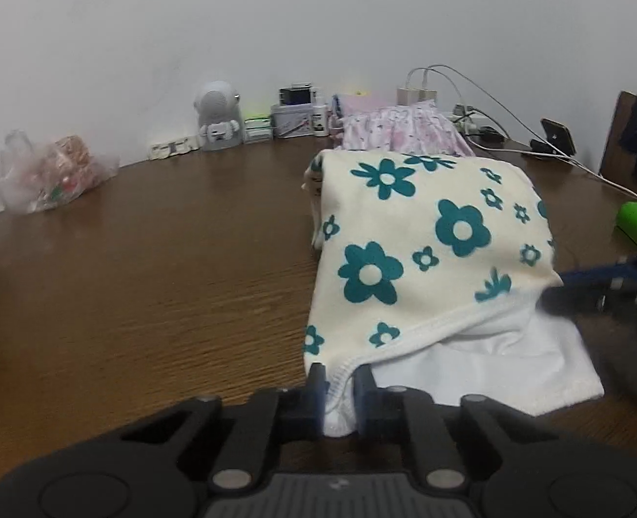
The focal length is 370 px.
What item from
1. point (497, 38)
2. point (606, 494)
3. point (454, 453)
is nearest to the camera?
point (606, 494)

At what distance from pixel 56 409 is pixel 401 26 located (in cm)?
88.5

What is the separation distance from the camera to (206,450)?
7.7 centimetres

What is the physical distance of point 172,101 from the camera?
64.5cm

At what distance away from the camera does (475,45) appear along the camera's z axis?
74.7 cm

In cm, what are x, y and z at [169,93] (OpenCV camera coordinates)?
(-30.3, -33.8, 63.6)

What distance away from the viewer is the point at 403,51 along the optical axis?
2.371ft

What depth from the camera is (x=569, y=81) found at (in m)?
0.85

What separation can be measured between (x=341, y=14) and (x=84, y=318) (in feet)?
2.45

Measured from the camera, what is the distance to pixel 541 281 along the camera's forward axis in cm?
18.9

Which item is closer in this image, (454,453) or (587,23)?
(454,453)

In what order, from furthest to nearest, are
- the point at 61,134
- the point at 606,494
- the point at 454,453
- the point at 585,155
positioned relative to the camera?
the point at 585,155
the point at 61,134
the point at 454,453
the point at 606,494

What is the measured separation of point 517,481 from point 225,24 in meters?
0.80

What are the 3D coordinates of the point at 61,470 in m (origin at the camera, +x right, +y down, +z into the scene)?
(-0.053, 0.041, 0.050)

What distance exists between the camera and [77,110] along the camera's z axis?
583 millimetres

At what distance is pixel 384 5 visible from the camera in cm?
66.7

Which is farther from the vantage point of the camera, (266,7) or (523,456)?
(266,7)

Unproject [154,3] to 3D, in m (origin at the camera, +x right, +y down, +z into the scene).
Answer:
(-0.336, -0.521, 0.543)

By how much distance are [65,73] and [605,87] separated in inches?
62.46

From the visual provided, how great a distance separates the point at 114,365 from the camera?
19.2 cm

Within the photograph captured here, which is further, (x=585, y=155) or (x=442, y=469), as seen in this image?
(x=585, y=155)

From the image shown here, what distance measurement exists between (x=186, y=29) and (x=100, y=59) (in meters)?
0.18

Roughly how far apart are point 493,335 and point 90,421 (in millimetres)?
224
